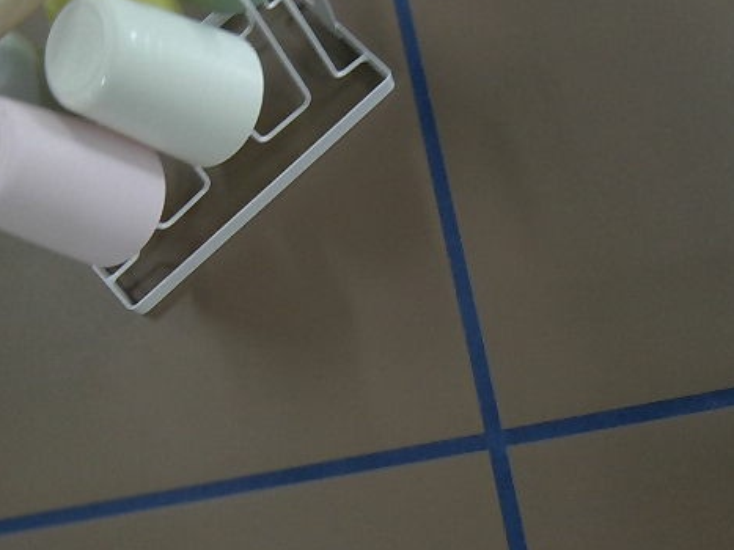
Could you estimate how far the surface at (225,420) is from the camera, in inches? 17.4 in.
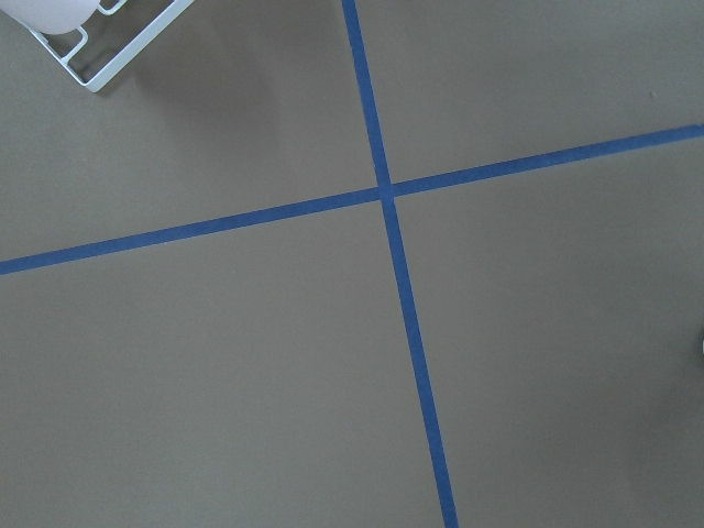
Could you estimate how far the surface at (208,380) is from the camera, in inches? 15.0 in.
